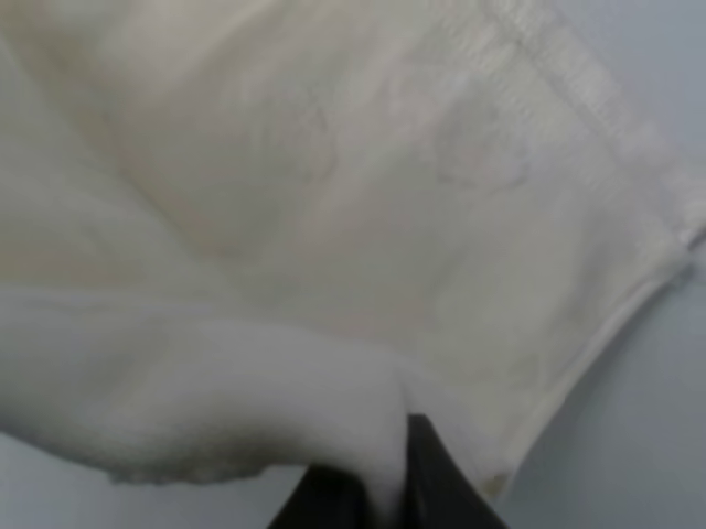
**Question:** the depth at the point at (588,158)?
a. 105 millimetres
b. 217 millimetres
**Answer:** b. 217 millimetres

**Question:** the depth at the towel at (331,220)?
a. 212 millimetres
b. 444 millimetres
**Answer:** a. 212 millimetres

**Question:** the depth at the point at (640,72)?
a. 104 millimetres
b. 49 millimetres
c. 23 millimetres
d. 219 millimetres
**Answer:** d. 219 millimetres

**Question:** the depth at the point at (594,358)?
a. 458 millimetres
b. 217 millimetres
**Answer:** b. 217 millimetres

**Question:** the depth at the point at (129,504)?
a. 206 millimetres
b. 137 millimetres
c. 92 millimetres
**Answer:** a. 206 millimetres

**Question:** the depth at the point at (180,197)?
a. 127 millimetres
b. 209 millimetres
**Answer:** b. 209 millimetres

